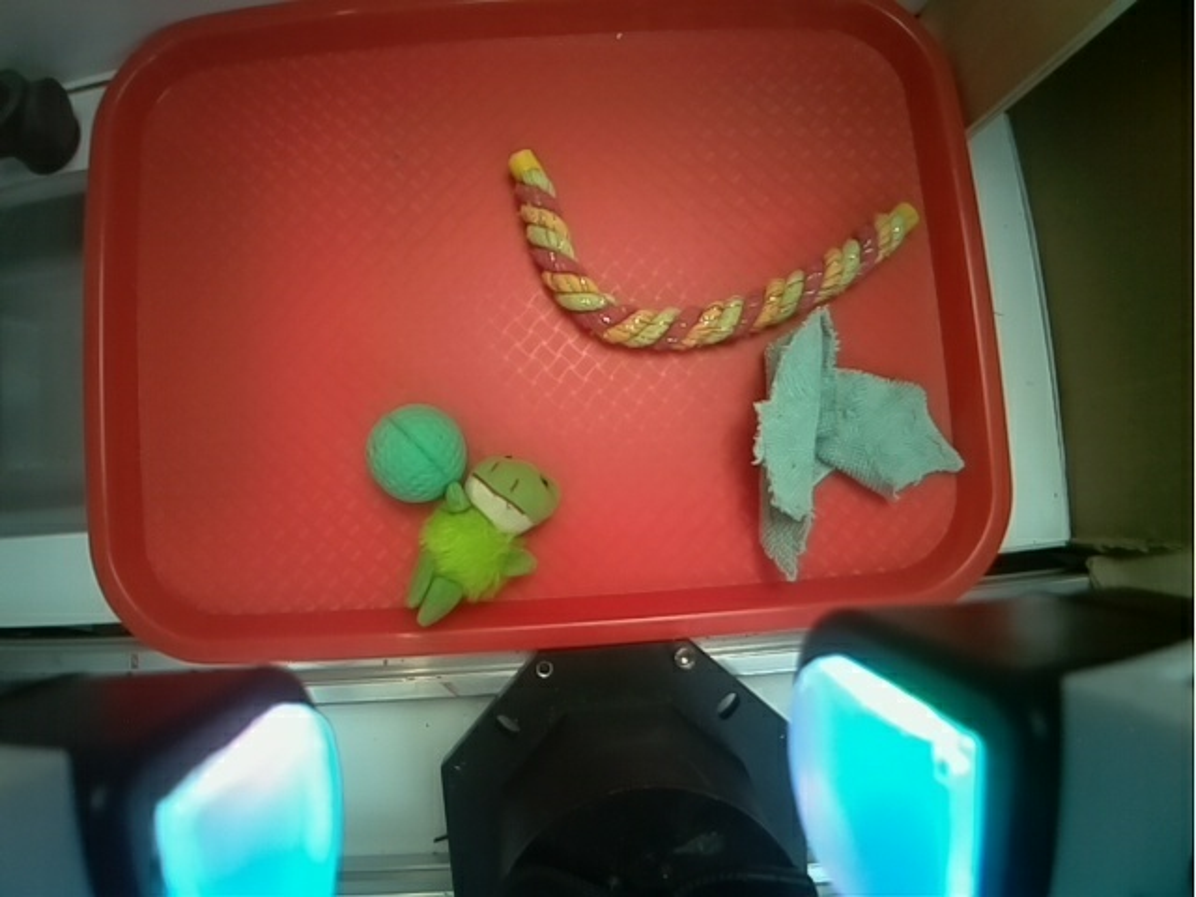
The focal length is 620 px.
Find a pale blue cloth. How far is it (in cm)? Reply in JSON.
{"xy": [830, 436], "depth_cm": 25.8}
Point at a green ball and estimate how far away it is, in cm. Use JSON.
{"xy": [413, 453], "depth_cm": 23.7}
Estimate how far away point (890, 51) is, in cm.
27.1
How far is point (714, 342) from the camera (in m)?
0.27
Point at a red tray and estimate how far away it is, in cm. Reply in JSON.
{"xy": [283, 225], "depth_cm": 26.9}
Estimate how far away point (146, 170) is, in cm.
27.1
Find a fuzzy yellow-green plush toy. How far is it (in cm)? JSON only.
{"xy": [479, 539], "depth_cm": 24.1}
